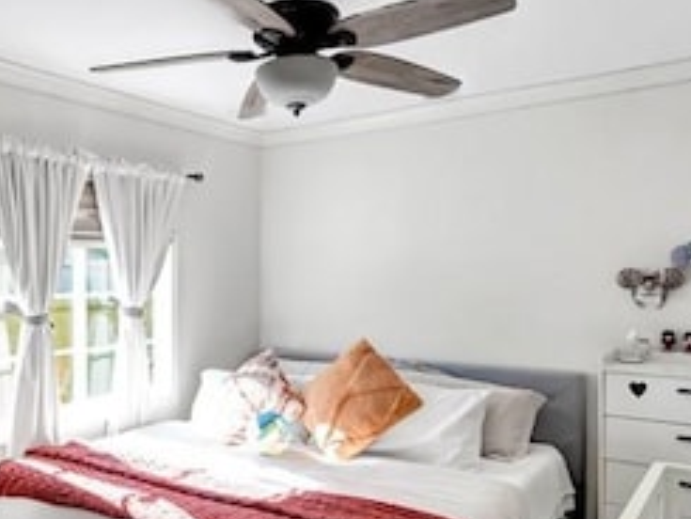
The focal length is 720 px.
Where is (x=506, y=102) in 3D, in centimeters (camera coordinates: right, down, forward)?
(75, -78, 378)

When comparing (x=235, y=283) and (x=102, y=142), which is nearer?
(x=102, y=142)

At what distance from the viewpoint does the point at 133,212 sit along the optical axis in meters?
3.56

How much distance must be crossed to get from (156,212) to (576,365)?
2210 millimetres

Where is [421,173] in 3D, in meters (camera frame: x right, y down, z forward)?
(0.37, -0.47, 4.06)

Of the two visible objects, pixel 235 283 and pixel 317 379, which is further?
pixel 235 283

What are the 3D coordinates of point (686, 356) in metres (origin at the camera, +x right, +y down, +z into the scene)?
(1.40, 0.41, 3.39)

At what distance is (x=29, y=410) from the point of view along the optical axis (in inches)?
115

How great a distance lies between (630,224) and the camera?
3591mm

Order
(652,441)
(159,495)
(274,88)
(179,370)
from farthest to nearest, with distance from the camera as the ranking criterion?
(179,370)
(652,441)
(159,495)
(274,88)

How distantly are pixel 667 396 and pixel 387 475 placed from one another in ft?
3.79

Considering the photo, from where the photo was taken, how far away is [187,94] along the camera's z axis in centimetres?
348

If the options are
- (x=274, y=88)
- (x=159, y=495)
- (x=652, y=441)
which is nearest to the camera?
(x=274, y=88)

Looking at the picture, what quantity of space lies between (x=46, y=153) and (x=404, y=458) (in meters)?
2.08

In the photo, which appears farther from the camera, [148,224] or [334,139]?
[334,139]

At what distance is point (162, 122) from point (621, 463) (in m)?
2.70

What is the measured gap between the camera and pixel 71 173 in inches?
125

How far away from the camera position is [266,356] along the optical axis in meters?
3.82

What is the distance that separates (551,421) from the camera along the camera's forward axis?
3656 millimetres

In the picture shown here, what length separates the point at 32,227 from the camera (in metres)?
2.97

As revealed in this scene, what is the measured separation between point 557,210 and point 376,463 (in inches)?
60.8

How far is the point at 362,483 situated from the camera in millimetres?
2796

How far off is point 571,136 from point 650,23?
2.82 ft
